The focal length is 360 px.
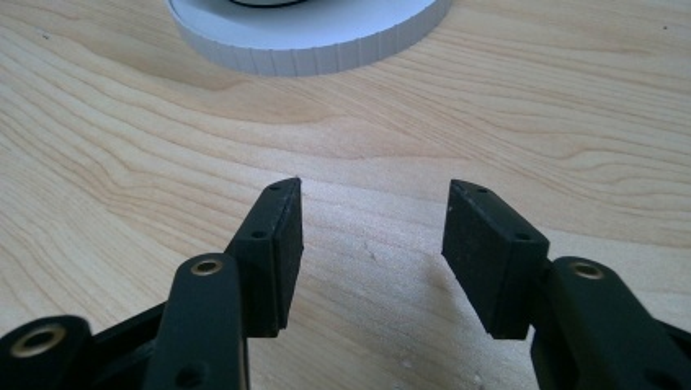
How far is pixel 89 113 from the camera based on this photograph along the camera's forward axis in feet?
0.560

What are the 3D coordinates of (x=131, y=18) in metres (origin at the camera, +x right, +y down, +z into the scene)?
(-0.129, -0.106, 0.212)

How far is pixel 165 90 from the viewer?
0.574ft

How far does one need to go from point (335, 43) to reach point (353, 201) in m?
0.077

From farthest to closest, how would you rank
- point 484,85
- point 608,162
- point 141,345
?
point 484,85 → point 608,162 → point 141,345

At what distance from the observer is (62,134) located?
0.165 metres

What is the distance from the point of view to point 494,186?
132 millimetres

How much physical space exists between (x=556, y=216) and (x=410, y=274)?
0.185ft

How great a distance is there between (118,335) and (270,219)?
0.115ft

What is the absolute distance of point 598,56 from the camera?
0.541ft

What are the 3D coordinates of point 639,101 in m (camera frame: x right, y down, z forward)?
(0.124, -0.039, 0.148)

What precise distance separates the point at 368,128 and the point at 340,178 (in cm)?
2.8

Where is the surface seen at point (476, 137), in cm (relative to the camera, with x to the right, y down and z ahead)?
(5.3, -2.3, 14.5)

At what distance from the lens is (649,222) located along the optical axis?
0.120 metres

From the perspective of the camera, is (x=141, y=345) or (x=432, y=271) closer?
(x=141, y=345)

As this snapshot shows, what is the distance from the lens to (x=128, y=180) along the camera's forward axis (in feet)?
0.483

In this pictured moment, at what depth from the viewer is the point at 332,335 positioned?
0.358 feet

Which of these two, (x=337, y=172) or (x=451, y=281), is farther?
(x=337, y=172)

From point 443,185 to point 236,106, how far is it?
3.95 inches

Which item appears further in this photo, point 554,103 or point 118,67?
point 118,67

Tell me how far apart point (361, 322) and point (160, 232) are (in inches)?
3.22

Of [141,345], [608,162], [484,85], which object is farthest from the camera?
[484,85]

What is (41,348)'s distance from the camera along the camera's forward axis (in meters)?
0.052
